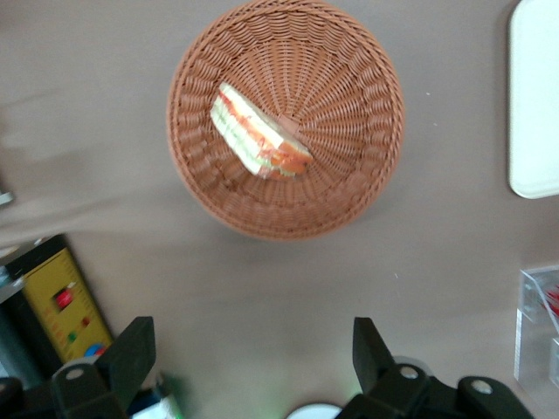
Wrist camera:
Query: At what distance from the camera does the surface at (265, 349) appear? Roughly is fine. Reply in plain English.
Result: 59 cm, roughly.
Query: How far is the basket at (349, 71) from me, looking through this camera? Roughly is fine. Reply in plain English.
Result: The camera is 43 cm from the basket at (349, 71).
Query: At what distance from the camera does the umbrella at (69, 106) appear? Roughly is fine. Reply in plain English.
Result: I don't see any umbrella in this image.
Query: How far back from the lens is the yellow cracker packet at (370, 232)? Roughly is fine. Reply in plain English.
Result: I can't see the yellow cracker packet here.
